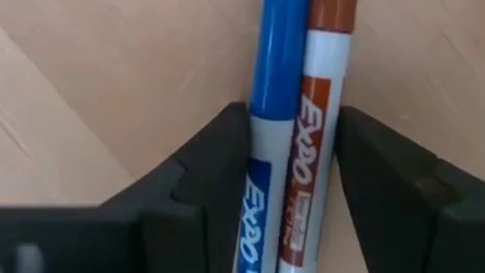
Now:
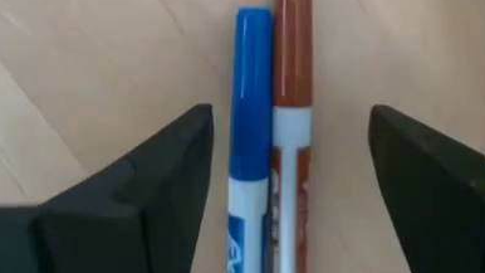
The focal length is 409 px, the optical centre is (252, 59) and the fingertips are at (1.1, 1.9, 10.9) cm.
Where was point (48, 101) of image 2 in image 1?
[33, 42]
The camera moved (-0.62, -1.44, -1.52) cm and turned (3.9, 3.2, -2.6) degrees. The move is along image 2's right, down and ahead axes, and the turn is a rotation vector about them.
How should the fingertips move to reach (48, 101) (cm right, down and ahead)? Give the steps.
Match in image 1: (33, 42)
Lens distortion: small
Without the rotation = (33, 42) rotated by (-3.9, -3.2, 2.6) degrees = (3, 59)
Parallax in x = 3 − 48 = -45 px
Pixels from centre = 3 − 252 = -249 px
Depth = (focal length × move right − pixels from centre × move ahead) / parallax = (409 × (-0.62) − (-249) × (-1.52)) / (-45) = (-253.58 − 378.48) / (-45) = -632.06 / (-45) = 14.0 cm
Right of the camera = (x − centre x) × depth / focal length = (48 − 252) × 14.0 / 409 = -7.0 cm
Down from the camera = (y − centre y) × depth / focal length = (101 − 59) × 14.0 / 409 = 1.4 cm
From the fingertips = (right, down, depth) − fingertips = (-7.0, 1.4, 14.0) − (1.1, 1.9, 10.9) = (-8.1, -0.5, 3.1) cm
If I closed now, would that point be between the fingertips? no
